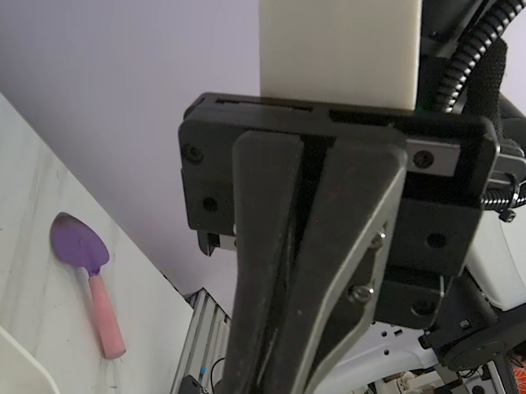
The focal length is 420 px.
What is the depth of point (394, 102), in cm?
13.3
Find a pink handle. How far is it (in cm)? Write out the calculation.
Position in the image: (104, 312)
Edges: (97, 275), (116, 358)
Size in pixels = sqrt((116 - 97)^2 + (358 - 275)^2) = 85 px
Physical size ≈ 10.4 cm
Distance from the camera = focal length * physical size / size in pixels = 420 * 10.4 / 85 = 51.4 cm
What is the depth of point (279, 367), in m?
0.097
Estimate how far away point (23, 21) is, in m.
0.630
